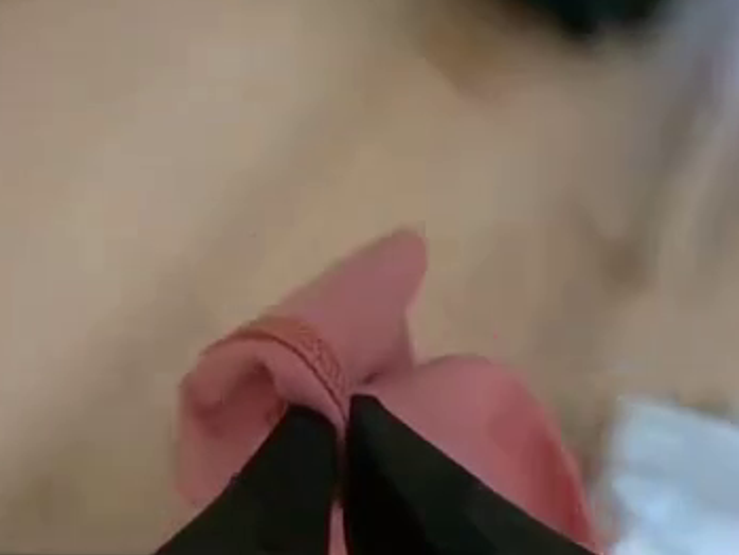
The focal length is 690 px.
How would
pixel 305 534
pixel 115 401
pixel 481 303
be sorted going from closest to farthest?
pixel 305 534
pixel 115 401
pixel 481 303

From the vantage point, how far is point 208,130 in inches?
8.78

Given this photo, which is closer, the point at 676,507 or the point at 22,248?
the point at 22,248

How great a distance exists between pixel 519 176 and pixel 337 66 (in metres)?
0.081

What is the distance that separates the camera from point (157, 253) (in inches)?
7.95

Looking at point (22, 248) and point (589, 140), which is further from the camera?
point (589, 140)

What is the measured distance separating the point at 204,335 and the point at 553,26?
20.9cm

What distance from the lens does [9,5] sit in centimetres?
20.5

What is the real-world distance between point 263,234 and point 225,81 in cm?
5.6

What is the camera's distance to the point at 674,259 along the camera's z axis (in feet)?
0.989

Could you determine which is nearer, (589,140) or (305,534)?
(305,534)

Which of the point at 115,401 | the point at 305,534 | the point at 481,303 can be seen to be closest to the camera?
the point at 305,534

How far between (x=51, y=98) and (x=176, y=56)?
45 mm

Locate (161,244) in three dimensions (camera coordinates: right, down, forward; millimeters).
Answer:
(-63, -10, 203)

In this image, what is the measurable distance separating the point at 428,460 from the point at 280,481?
2.0cm

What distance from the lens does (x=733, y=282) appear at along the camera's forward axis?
1.026 ft

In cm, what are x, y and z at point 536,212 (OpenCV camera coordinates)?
(6.2, -2.4, 27.5)

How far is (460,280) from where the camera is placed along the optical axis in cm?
24.9

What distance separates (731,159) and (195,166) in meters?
0.248

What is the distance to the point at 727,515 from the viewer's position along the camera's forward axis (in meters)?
0.261

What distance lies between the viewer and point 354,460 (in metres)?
0.086

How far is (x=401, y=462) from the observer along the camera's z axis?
8.2 centimetres

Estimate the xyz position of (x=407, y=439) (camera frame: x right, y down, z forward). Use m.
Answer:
(0.005, 0.021, 0.090)
